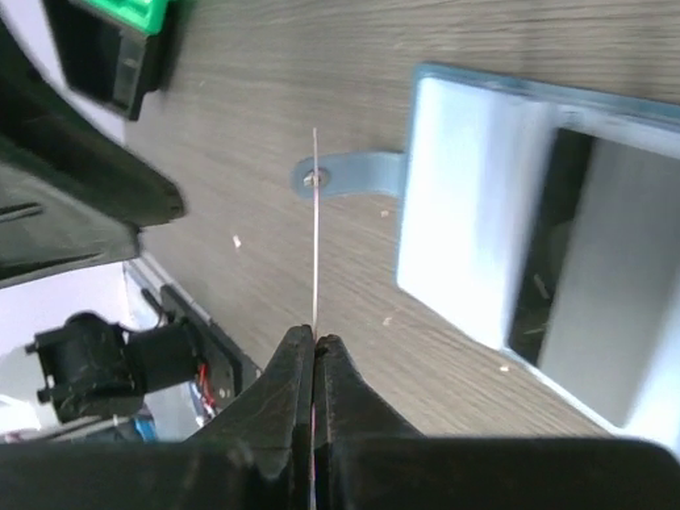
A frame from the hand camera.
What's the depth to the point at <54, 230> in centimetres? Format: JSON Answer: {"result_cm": 19.1}
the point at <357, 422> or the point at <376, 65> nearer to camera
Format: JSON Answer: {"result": "point at <357, 422>"}
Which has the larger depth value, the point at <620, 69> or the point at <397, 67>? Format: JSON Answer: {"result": "point at <397, 67>"}
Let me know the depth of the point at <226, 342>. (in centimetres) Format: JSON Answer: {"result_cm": 52.0}
